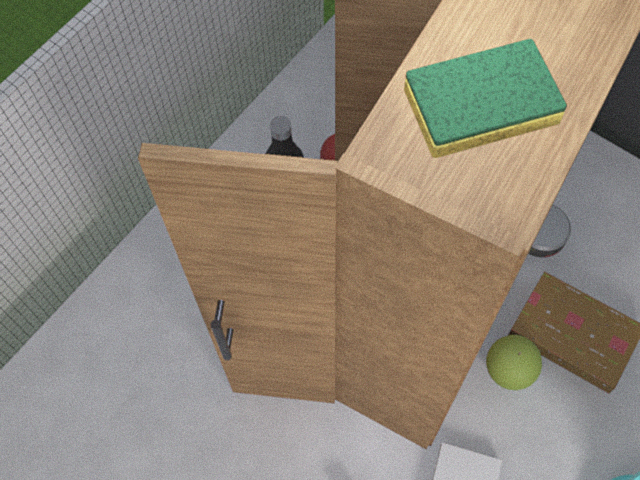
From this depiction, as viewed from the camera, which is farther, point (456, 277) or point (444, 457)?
point (444, 457)

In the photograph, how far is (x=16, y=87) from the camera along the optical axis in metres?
1.089

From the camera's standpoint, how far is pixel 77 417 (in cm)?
126.1

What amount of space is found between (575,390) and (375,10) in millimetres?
666

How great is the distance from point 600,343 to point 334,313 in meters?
0.536

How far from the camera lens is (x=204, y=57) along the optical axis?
1436 millimetres

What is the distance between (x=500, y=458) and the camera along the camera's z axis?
122.6 cm

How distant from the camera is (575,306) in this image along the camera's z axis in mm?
1289

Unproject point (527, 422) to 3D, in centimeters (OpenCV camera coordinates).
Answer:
(30.3, 26.7, 124.7)

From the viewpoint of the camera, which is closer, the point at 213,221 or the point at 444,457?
the point at 213,221

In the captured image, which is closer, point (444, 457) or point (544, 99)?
point (544, 99)

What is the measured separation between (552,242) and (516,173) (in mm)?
723

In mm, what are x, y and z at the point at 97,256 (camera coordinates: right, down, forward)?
(-395, 29, 1517)

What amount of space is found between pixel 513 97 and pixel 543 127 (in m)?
0.036

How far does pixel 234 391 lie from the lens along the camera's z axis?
126.4 centimetres

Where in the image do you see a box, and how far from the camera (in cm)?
(578, 332), 127.1 cm

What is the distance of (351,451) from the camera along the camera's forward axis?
1233mm

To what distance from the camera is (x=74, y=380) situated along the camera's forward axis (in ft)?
4.214
